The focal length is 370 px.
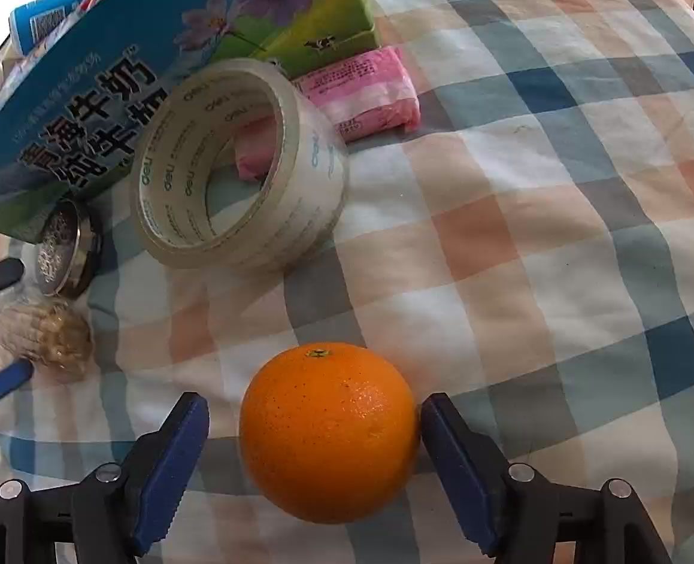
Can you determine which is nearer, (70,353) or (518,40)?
(518,40)

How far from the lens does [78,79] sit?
129 mm

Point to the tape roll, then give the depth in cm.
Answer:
[239, 170], 17.4 cm

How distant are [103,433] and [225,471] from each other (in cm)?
10.0

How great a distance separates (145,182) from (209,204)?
0.142 ft

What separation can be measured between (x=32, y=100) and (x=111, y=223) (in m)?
0.110

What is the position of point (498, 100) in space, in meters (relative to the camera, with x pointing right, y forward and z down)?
(0.078, 0.158, -0.091)

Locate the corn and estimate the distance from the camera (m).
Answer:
(44, 334), 0.181 m

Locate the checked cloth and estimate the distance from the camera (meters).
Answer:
(586,254), 0.128 meters

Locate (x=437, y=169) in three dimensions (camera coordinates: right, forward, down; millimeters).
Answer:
(41, 156, -50)

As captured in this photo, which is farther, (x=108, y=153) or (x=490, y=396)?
(x=108, y=153)

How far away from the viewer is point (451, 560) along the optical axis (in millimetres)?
116

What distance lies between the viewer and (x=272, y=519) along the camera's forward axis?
0.468 feet

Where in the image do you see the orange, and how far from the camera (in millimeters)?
(329, 433), 88 millimeters

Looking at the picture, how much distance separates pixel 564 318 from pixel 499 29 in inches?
6.63

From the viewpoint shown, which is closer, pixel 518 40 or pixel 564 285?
pixel 564 285

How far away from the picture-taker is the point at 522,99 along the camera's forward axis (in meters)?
0.155

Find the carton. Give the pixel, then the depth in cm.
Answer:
(173, 44), 13.6 cm

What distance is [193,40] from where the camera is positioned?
139 millimetres

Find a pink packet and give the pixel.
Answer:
(364, 86)

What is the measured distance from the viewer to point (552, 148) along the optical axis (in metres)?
0.146

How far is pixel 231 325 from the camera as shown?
169 mm

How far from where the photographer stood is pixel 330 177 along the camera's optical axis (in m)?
0.146
